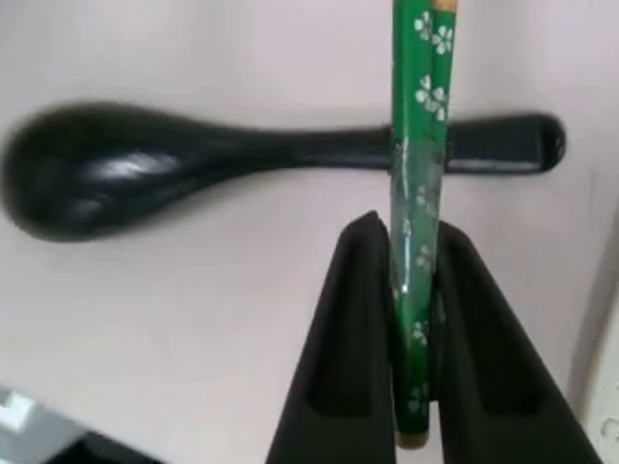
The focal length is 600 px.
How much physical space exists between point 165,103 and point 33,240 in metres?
0.058

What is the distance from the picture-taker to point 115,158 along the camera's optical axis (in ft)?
0.540

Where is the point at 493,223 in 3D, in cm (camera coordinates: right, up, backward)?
(5.9, 0.3, -18.6)

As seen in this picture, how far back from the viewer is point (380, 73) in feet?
0.622

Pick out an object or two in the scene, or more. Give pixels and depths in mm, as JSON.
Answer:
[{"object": "black spoon", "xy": [238, 154], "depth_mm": 163}]

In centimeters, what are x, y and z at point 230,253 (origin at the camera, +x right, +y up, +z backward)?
(-2.4, -0.7, -18.7)

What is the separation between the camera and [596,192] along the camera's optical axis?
0.187 meters

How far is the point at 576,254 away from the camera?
186mm

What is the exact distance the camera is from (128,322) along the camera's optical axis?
18.7 centimetres

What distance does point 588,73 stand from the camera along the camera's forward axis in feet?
0.619

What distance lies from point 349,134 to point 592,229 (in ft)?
0.284

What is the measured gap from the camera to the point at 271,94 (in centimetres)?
19.0

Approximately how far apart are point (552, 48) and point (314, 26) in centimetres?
7.7

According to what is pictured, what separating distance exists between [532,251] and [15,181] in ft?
0.508

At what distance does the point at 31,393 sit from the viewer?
0.613 feet
